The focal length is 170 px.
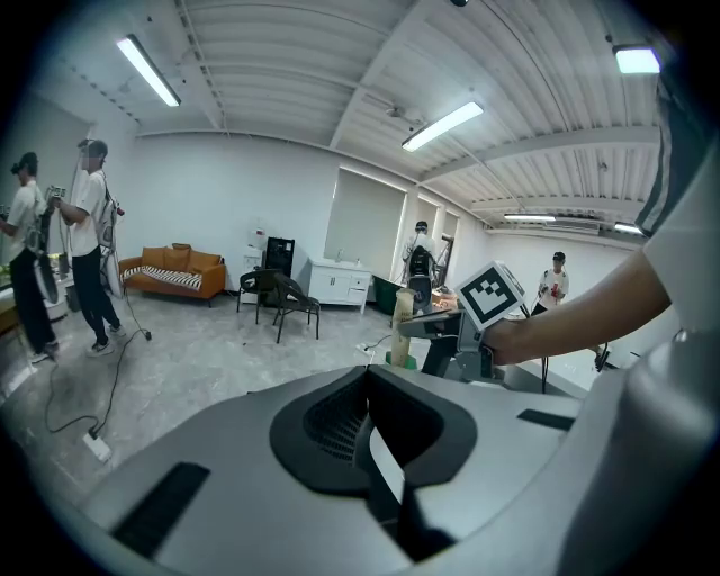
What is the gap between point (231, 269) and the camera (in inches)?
92.15

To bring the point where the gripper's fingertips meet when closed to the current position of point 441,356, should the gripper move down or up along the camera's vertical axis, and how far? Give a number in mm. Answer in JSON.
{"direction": "down", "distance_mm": 115}

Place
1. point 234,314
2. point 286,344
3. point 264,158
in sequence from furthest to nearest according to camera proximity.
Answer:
point 264,158 → point 234,314 → point 286,344

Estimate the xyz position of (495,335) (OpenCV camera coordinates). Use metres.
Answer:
(0.181, 0.071, 0.190)

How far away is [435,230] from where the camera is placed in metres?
3.85

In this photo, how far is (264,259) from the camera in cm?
229.2

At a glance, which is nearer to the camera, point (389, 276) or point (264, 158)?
point (264, 158)

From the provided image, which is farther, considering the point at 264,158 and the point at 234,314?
the point at 264,158

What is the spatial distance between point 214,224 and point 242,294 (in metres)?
1.21

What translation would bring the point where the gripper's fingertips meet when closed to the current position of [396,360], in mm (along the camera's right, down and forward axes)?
(57, 92, 190)

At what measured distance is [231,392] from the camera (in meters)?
0.88

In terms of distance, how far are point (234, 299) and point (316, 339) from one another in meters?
1.57

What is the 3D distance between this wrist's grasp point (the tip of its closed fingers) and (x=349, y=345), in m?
1.88

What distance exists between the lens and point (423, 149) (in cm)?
224.4

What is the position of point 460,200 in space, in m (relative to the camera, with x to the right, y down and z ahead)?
(2.415, -2.031, 3.572)

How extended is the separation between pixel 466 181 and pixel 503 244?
2.36 metres

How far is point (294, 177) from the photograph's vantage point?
2417 mm

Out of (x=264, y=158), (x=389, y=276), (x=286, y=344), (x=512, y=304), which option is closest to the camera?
(x=512, y=304)

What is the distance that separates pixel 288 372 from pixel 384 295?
2.13 meters

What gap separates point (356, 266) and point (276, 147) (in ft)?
8.00

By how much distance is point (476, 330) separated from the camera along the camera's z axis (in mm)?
192

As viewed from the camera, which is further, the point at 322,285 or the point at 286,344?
the point at 322,285

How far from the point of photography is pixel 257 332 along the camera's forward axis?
65.71 inches

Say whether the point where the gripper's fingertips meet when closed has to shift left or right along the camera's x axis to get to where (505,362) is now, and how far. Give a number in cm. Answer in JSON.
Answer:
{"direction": "right", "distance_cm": 19.8}

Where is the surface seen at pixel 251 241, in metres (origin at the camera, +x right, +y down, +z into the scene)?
(-1.631, -0.625, 2.210)

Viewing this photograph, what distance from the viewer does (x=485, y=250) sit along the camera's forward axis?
4.56m

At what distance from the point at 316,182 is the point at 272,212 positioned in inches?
34.95
